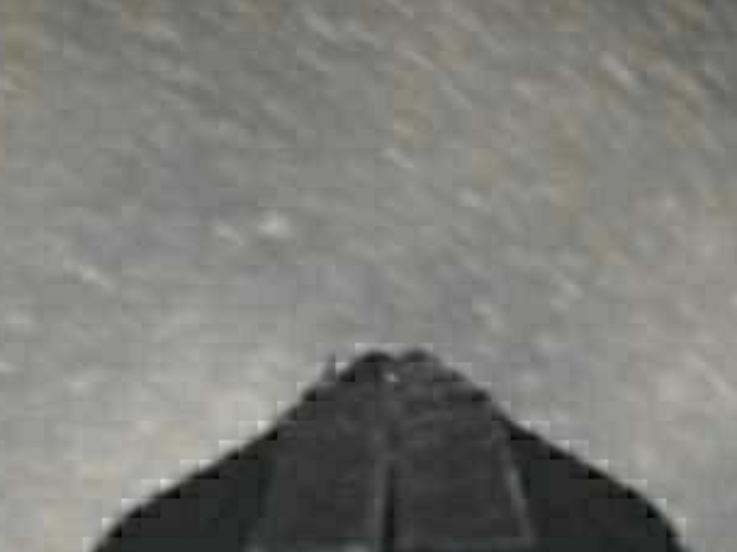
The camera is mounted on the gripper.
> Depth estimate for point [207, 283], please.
1.19 metres.
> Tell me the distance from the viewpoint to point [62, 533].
1.10 metres.
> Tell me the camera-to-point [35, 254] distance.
1.17 metres.
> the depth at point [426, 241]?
1.23 metres.
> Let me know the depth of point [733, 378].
1.23 metres.
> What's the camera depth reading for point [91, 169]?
1.20 metres.
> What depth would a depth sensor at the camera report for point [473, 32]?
1.30 metres.
